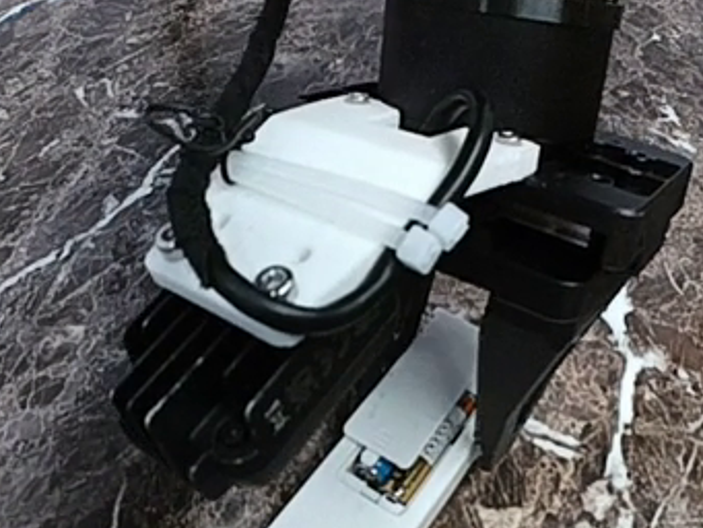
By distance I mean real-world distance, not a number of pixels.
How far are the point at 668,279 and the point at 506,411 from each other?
14.3 cm

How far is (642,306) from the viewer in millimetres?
272

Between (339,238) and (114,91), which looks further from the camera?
(114,91)

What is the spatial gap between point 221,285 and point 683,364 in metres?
0.21

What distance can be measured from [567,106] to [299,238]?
0.07 metres

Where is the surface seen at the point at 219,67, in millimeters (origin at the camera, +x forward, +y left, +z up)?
(399, 76, 116)

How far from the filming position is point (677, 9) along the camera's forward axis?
46.5cm

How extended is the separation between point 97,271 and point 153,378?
0.19 metres

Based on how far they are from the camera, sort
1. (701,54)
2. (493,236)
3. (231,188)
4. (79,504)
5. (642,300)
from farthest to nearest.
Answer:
(701,54)
(642,300)
(79,504)
(493,236)
(231,188)

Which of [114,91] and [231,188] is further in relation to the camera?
[114,91]

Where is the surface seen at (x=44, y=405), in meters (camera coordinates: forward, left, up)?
(0.243, 0.115, -0.051)

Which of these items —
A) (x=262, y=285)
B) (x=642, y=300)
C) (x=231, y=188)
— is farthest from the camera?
(x=642, y=300)

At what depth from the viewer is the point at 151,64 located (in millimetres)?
404

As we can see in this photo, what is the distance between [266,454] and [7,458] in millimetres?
160

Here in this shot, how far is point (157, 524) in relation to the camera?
21.1 centimetres

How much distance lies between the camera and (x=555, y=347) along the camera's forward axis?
0.15 m

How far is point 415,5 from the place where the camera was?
152 millimetres

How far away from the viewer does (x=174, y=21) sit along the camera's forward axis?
443mm

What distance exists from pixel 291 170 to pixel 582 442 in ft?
0.51

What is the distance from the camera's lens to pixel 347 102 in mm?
165

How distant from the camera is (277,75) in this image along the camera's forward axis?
0.39 m

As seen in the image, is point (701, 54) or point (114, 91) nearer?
point (114, 91)

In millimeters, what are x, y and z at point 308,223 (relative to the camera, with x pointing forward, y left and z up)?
(122, 7, 7)
